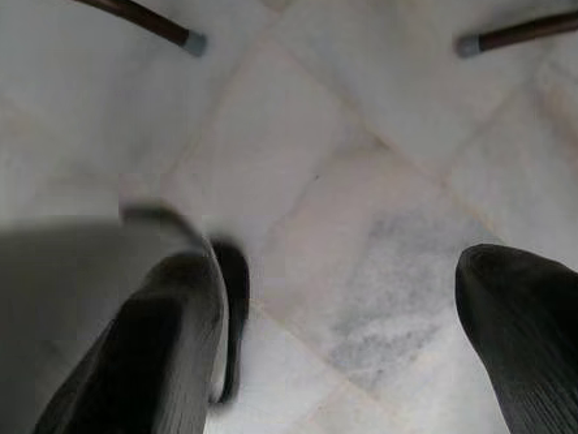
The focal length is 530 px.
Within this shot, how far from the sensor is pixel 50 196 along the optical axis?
24.92 inches

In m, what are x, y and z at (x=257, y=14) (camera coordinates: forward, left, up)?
(0.637, 0.038, 0.243)

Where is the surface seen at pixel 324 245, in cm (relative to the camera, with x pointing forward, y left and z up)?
(63.6, -4.4, -3.5)

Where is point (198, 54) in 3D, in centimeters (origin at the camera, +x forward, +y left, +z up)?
(63.3, 10.9, 19.5)

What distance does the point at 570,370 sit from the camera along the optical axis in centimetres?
6.3

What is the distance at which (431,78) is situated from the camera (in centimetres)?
64.1

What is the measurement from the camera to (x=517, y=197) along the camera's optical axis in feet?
2.109

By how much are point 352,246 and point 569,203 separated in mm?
274

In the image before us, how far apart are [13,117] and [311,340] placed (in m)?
0.451

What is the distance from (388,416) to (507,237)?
26.2 centimetres

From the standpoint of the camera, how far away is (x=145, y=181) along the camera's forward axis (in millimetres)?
633

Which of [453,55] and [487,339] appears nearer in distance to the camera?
[487,339]

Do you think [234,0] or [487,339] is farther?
[234,0]

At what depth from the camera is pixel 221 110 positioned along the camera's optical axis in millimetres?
635

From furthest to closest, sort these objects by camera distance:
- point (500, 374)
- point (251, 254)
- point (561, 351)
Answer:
point (251, 254), point (500, 374), point (561, 351)

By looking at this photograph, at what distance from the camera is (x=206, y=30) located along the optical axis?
2.085ft

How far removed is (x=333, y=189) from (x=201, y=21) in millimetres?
258

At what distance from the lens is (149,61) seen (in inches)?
24.96

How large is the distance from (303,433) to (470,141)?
1.345ft

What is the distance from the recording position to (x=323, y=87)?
2.093 ft

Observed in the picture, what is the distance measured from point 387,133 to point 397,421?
35.1 cm

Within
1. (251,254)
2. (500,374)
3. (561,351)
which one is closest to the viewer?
(561,351)
